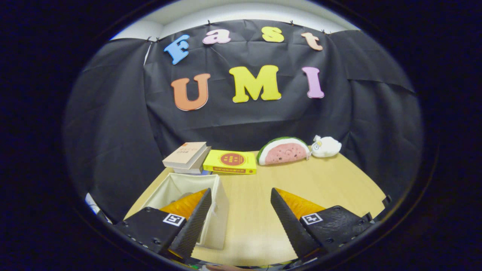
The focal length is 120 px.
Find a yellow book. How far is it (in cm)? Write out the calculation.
Pixel: (231, 162)
Edges: (204, 160), (256, 163)
Size in pixels = sqrt((256 - 204)**2 + (163 - 160)**2) = 52 px
Physical size ~ 26.3 cm
Distance = focal length * physical size / size in pixels = 120 * 26.3 / 52 = 60.7 cm
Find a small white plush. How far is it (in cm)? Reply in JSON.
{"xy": [325, 146], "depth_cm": 58.6}
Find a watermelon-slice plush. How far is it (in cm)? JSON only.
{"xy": [283, 151], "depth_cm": 60.1}
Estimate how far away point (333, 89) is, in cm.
75.1
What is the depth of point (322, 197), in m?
0.338
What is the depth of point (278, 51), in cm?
70.0
